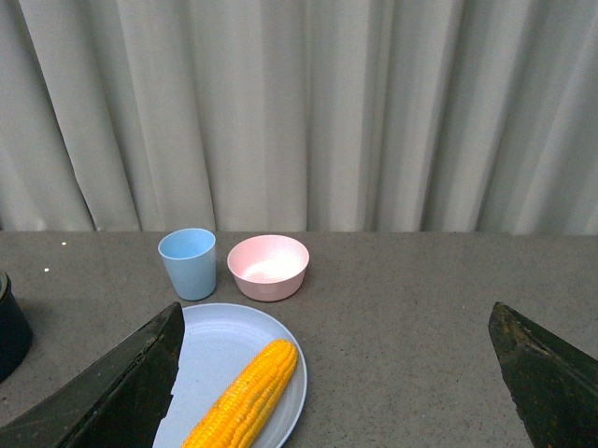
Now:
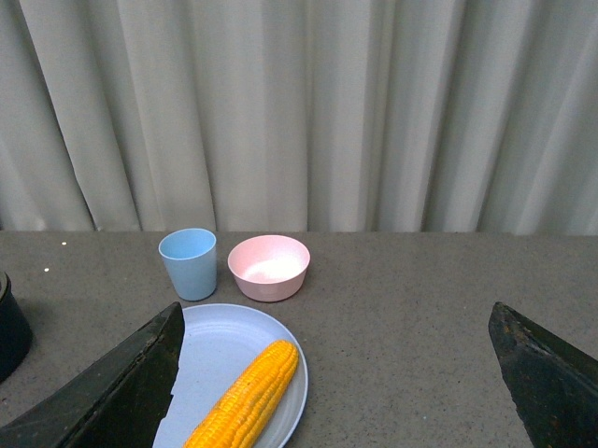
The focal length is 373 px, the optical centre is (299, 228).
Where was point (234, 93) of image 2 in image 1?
[234, 94]
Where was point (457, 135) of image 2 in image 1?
[456, 135]
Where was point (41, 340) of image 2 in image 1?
[41, 339]
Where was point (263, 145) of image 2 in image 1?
[262, 145]
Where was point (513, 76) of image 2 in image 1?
[511, 76]
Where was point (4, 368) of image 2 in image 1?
[4, 367]
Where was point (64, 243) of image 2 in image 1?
[63, 243]
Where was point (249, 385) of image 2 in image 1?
[248, 383]
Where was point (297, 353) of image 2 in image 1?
[296, 352]
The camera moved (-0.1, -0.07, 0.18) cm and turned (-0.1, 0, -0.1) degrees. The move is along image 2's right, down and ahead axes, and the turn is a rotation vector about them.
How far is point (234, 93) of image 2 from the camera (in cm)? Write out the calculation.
In image 1: (234, 94)
Lens distortion: small
Corrected for the turn = (234, 94) rotated by (0.1, 0, 0.1) degrees = (234, 93)
Disparity in x = 234 − 234 = 0 px, too small to triangulate
Estimated depth ≈ 58.0 cm
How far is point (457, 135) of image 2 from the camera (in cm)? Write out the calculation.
In image 1: (456, 135)
Lens distortion: small
Corrected for the turn = (456, 135) rotated by (0.1, 0, 0.1) degrees = (456, 135)
Disparity in x = 456 − 457 = -1 px, too small to triangulate
Estimated depth ≈ 63.8 cm
